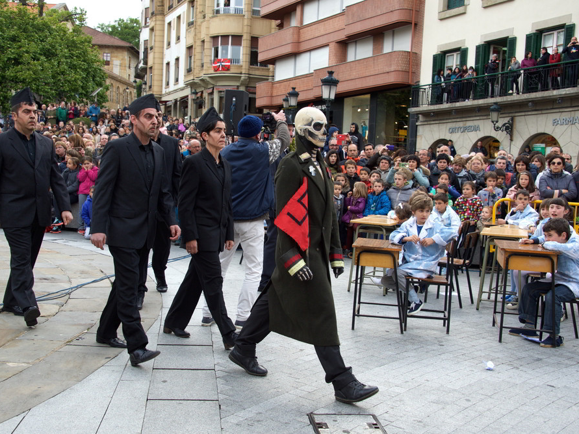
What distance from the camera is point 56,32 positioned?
4119cm

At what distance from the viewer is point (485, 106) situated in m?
24.2

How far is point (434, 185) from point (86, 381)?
9.31 meters

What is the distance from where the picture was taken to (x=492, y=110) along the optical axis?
75.5ft

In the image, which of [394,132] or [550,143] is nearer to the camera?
[550,143]

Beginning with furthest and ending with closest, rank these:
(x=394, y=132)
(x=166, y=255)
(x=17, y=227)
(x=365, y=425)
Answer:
(x=394, y=132)
(x=166, y=255)
(x=17, y=227)
(x=365, y=425)

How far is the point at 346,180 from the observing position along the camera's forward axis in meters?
12.3

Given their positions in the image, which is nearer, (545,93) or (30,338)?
(30,338)

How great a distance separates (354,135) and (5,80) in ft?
89.7

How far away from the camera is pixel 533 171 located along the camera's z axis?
11.8 meters

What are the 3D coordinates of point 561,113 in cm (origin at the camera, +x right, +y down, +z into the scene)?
(935, -357, 2169)

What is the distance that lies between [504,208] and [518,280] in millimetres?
3724

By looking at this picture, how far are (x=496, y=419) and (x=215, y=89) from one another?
43291 millimetres

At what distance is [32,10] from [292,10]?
23.7m

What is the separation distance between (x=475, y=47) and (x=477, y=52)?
13.1 inches

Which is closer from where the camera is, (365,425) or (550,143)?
(365,425)

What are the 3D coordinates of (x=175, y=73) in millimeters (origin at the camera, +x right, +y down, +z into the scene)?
(-9847, -12406, 53873)

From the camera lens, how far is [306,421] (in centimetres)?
399

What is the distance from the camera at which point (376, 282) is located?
869cm

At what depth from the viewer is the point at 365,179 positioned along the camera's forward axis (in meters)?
12.3

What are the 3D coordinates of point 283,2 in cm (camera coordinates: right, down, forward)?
(-37, -1224, 3569)

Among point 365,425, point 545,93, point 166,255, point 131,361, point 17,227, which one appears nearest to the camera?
point 365,425

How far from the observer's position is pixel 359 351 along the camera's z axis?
18.6ft
